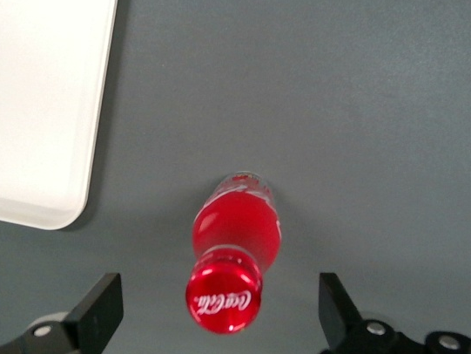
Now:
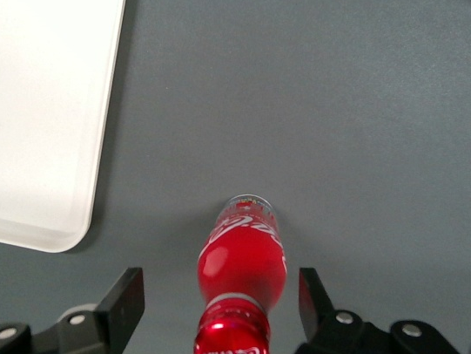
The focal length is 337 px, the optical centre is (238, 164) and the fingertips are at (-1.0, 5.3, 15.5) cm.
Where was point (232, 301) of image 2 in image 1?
[225, 250]
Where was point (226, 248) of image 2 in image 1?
[221, 209]
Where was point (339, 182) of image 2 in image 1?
[335, 159]
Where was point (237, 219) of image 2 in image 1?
[232, 186]
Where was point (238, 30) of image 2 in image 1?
[233, 6]
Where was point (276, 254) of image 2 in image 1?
[270, 217]
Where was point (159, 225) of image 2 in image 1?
[156, 203]
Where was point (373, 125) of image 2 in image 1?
[369, 102]
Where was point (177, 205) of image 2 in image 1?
[173, 182]
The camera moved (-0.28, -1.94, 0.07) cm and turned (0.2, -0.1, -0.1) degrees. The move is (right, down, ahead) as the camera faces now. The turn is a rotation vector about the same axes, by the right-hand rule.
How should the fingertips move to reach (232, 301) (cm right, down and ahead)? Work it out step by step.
In image 1: (225, 250)
Lens distortion: small
Without the rotation = (225, 250) rotated by (-0.2, 0.1, 0.1) degrees = (225, 251)
Disparity in y = 251 − 301 = -50 px
Pixels from centre = 251 − 164 = 87 px
Depth = (focal length × move down − pixels from centre × move ahead) ÷ disparity = (337 × (-1.94) − 87 × 0.07) ÷ (-50) = (-653.78 − 6.09) ÷ (-50) = -659.87 ÷ (-50) = 13.2 cm
Right of the camera = (x − centre x) × depth ÷ focal length = (232 − 238) × 13.2 ÷ 337 = -0.2 cm
Down from the camera = (y − centre y) × depth ÷ focal length = (301 − 164) × 13.2 ÷ 337 = 5.4 cm
From the fingertips = (right, down, depth) − fingertips = (-0.2, 5.4, 13.2) − (-1.0, 5.3, 15.5) = (0.8, 0.1, -2.3) cm
Would closing now pinch that exact spot? yes
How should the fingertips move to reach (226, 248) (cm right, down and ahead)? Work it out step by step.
In image 1: (221, 209)
Lens distortion: small
Without the rotation = (221, 209) rotated by (-0.2, 0.1, 0.1) degrees = (222, 210)
Disparity in y = 210 − 248 = -38 px
Pixels from centre = 210 − 164 = 46 px
Depth = (focal length × move down − pixels from centre × move ahead) ÷ disparity = (337 × (-1.94) − 46 × 0.07) ÷ (-38) = (-653.78 − 3.22) ÷ (-38) = -657 ÷ (-38) = 17.3 cm
Right of the camera = (x − centre x) × depth ÷ focal length = (226 − 238) × 17.3 ÷ 337 = -0.6 cm
Down from the camera = (y − centre y) × depth ÷ focal length = (248 − 164) × 17.3 ÷ 337 = 4.3 cm
From the fingertips = (right, down, depth) − fingertips = (-0.6, 4.3, 17.3) − (-1.0, 5.3, 15.5) = (0.4, -1.0, 1.8) cm
Would closing now pinch that exact spot? no
